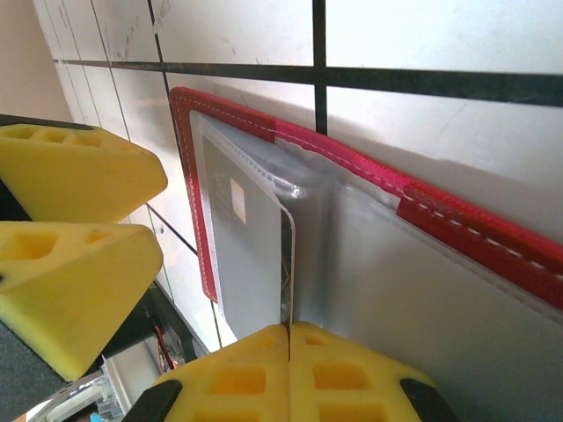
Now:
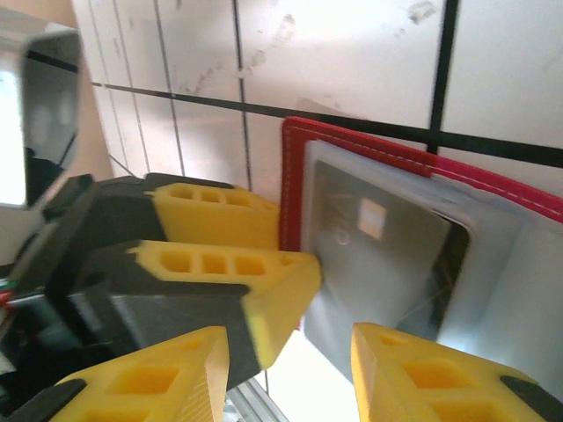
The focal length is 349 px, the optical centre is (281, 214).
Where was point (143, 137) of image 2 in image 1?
[98, 114]
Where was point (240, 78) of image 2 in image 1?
[155, 33]
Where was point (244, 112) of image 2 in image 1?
[164, 73]
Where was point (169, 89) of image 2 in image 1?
[106, 55]
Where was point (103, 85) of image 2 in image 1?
[60, 61]
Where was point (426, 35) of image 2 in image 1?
out of view
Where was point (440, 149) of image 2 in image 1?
[327, 89]
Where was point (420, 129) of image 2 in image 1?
[307, 67]
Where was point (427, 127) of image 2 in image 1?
[313, 63]
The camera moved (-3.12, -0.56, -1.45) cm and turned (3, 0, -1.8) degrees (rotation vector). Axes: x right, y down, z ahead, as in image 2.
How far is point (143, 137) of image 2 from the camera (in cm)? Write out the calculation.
Match in image 1: (98, 114)
Lens distortion: small
Without the rotation = (98, 114) rotated by (-3, 0, 1.8) degrees = (103, 128)
Parallax in x = 103 - 143 = -40 px
Pixels from centre = 103 - 281 = -178 px
Depth = (focal length * move right - pixels from centre * move ahead) / parallax = (349 * (-3.12) - (-178) * (-1.45)) / (-40) = (-1088.88 - 258.1) / (-40) = -1346.98 / (-40) = 33.7 cm
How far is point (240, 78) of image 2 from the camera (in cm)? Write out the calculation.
Match in image 1: (155, 33)
Lens distortion: small
Without the rotation = (155, 33) rotated by (-3, 0, 1.8) degrees = (164, 52)
Parallax in x = 164 - 240 = -76 px
Pixels from centre = 164 - 281 = -117 px
Depth = (focal length * move right - pixels from centre * move ahead) / parallax = (349 * (-3.12) - (-117) * (-1.45)) / (-76) = (-1088.88 - 169.65) / (-76) = -1258.53 / (-76) = 16.6 cm
